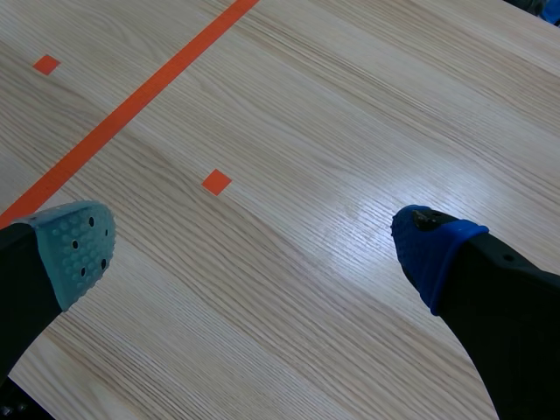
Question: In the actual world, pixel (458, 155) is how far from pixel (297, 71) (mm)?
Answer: 183

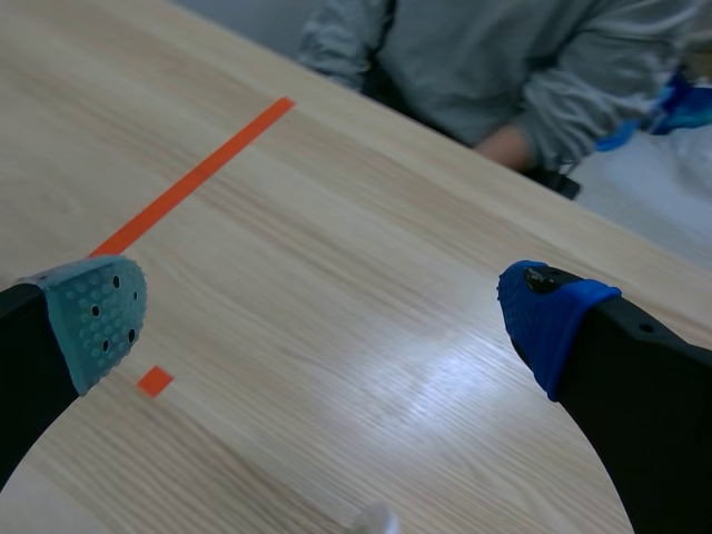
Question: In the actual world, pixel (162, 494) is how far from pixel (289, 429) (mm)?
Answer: 94

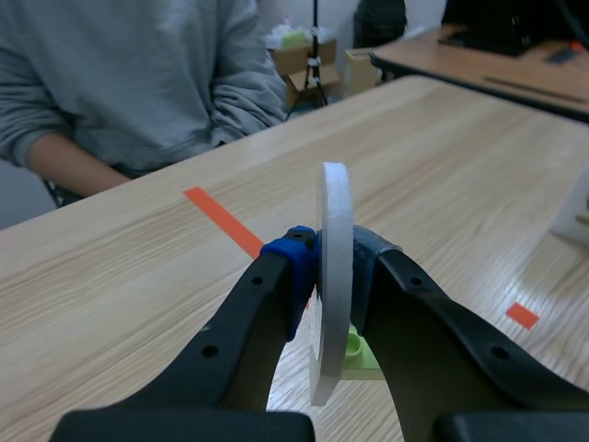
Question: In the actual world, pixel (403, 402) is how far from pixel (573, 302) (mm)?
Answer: 261

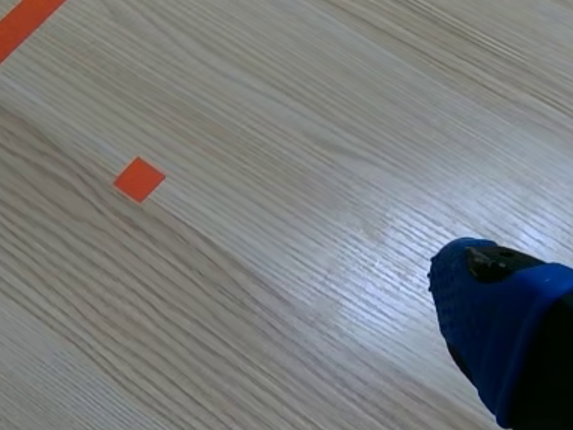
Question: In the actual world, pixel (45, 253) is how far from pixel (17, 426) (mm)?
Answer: 82

